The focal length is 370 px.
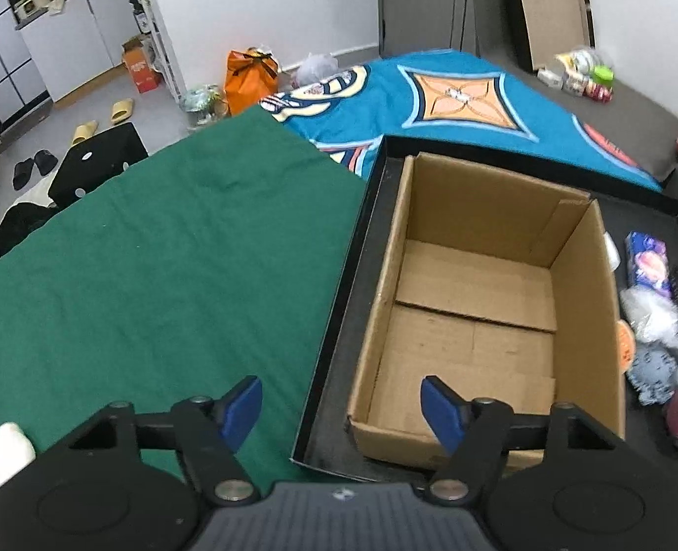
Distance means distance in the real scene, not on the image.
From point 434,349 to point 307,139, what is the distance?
31.8cm

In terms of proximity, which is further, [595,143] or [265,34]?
[265,34]

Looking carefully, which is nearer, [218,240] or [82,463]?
[82,463]

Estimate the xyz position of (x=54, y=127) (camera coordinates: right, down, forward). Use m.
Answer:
(-1.773, -0.958, 1.640)

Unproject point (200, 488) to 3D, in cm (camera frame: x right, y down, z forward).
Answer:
(-2.6, 3.9, 5.6)

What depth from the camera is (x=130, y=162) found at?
96.4 centimetres

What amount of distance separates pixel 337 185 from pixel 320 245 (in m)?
0.09

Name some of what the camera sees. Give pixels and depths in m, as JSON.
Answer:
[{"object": "green cloth", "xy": [149, 271], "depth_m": 0.359}, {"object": "open cardboard box", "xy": [475, 306], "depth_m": 0.286}]

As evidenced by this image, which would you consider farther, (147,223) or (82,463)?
(147,223)

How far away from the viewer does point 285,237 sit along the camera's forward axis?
0.37 m

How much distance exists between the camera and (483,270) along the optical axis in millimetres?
304

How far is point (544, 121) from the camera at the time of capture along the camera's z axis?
17.65 inches

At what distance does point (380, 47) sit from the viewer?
4.995 ft

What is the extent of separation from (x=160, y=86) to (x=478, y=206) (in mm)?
1959

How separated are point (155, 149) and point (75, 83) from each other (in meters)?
1.41

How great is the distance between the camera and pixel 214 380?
0.29 metres

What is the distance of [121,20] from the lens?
5.223 ft

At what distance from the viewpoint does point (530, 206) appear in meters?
0.26
